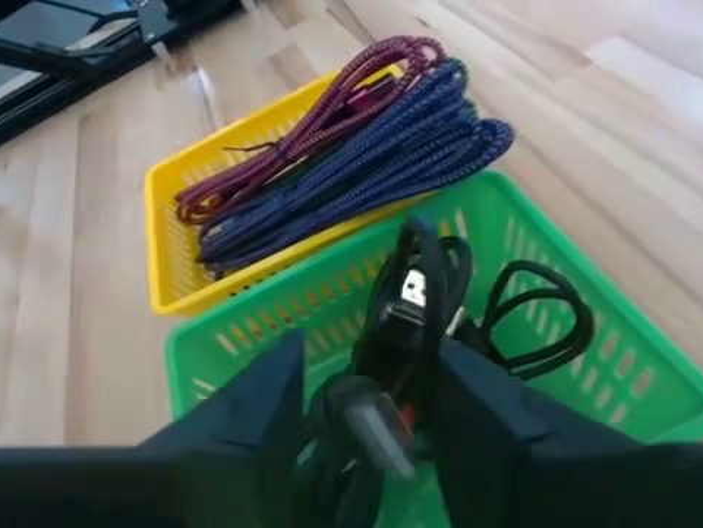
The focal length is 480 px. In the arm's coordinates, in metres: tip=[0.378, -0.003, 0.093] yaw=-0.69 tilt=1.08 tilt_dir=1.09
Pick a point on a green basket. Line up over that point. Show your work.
Green basket: pixel (631, 383)
Where the gripper would land: (439, 471)
Gap right in the image ~ 0.066 m
Gap up in the image ~ 0.008 m
Image right, in the arm's axes = (cos(yaw), sin(yaw)) = (cos(-0.69), sin(-0.69)) = (0.771, -0.637)
Image up, in the arm's axes = (-sin(yaw), cos(yaw)) = (0.637, 0.771)
Move = gap right * image right + gap up * image up = 0.066 * (0.771, -0.637) + 0.008 * (0.637, 0.771) = (0.056, -0.036) m
Target = tip + move = (0.378, -0.003) + (0.056, -0.036) = (0.434, -0.039) m
Distance to move = sqrt(0.056**2 + (-0.036)**2) = 0.067 m
Lined up already (within 0.02 m)? 0.067 >= 0.02, so no
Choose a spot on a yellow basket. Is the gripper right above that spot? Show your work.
Yellow basket: pixel (198, 163)
Where the gripper would land: (439, 471)
Gap right in the image ~ -0.104 m
Gap up in the image ~ 0.167 m
Image right, in the arm's axes = (cos(yaw), sin(yaw)) = (cos(-0.69), sin(-0.69)) = (0.771, -0.637)
Image up, in the arm's axes = (-sin(yaw), cos(yaw)) = (0.637, 0.771)
Move = gap right * image right + gap up * image up = -0.104 * (0.771, -0.637) + 0.167 * (0.637, 0.771) = (0.026, 0.195) m
Target = tip + move = (0.378, -0.003) + (0.026, 0.195) = (0.404, 0.192) m
Distance to move = sqrt(0.026**2 + 0.195**2) = 0.197 m
Lined up (within 0.02 m)? 0.197 >= 0.02, so no
